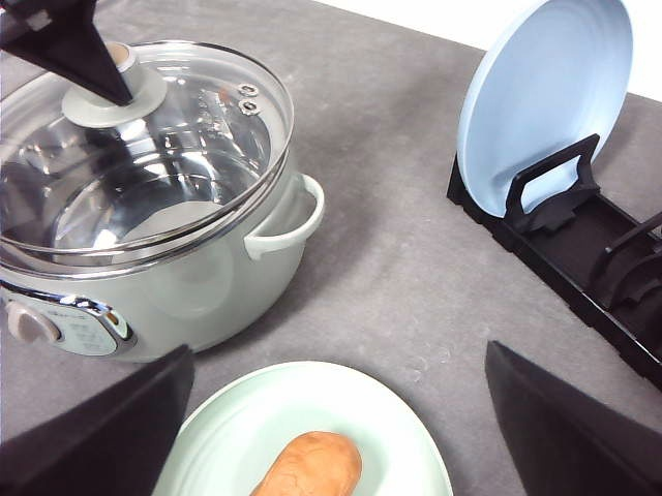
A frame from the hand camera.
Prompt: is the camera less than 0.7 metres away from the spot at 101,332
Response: Yes.

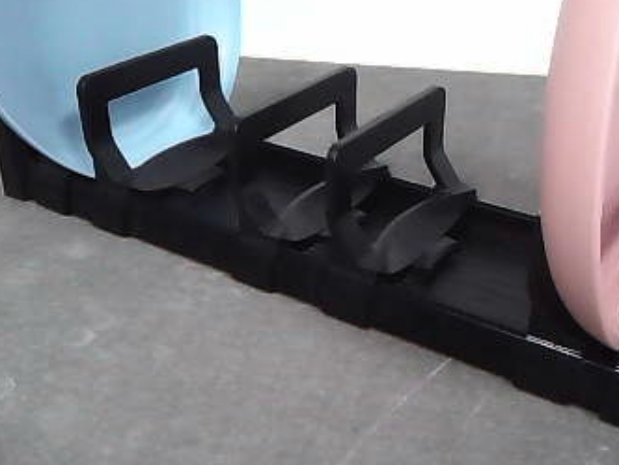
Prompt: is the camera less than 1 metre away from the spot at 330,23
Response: Yes.

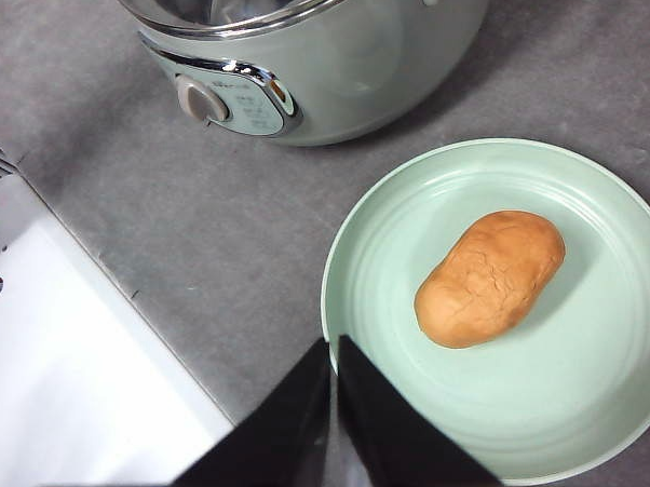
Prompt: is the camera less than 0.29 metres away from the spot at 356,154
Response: No.

